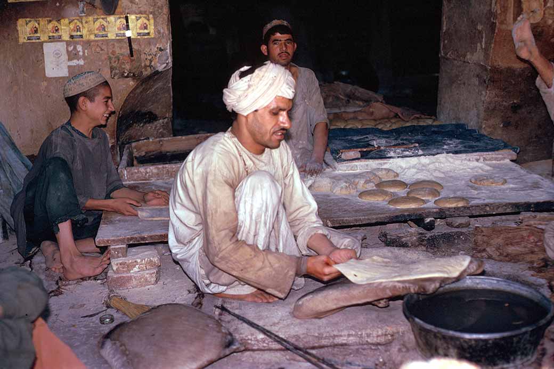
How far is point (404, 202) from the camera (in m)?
3.998
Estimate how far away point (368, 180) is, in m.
4.520
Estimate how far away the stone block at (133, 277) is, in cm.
366.8
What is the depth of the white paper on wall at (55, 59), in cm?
531.2
